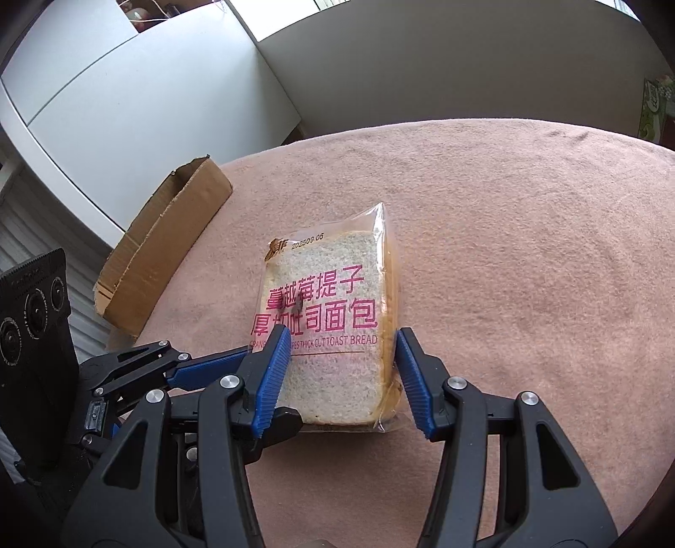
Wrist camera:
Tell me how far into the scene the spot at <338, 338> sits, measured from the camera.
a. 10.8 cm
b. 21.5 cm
a.
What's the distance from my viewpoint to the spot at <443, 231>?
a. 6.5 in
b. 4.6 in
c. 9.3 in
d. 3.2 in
a.
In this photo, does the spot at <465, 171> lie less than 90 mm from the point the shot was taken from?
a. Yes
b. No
b.
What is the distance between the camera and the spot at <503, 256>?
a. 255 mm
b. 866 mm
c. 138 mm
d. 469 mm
c.
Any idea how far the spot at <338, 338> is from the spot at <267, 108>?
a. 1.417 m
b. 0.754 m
b.
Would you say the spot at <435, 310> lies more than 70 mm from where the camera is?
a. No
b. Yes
b.
